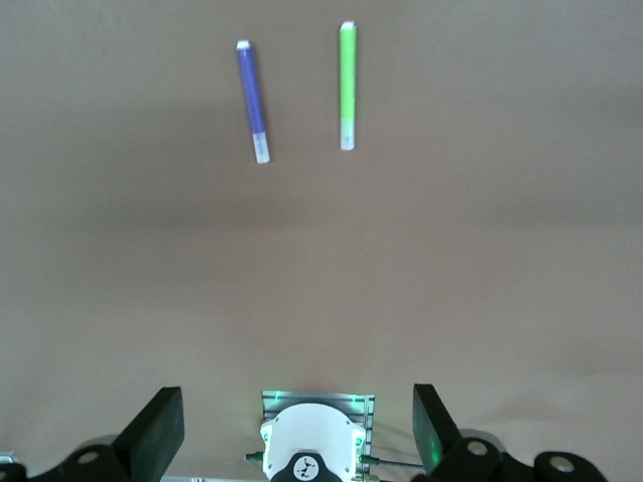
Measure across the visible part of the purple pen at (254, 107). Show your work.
True size ≈ 13.5 cm
Endpoints: (242, 40), (264, 162)
Apparent size = √((264 - 242)² + (162 - 40)²) = 124 px
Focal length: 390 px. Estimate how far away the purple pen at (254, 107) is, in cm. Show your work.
Distance from the camera = focal length × true size / apparent size = 390 × 13.5 / 124 = 42.5 cm
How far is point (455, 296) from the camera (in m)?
0.559
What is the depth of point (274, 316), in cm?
59.2
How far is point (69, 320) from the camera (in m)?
0.615
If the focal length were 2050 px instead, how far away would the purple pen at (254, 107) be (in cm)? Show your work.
Distance from the camera = focal length × true size / apparent size = 2050 × 13.5 / 124 = 223.2 cm
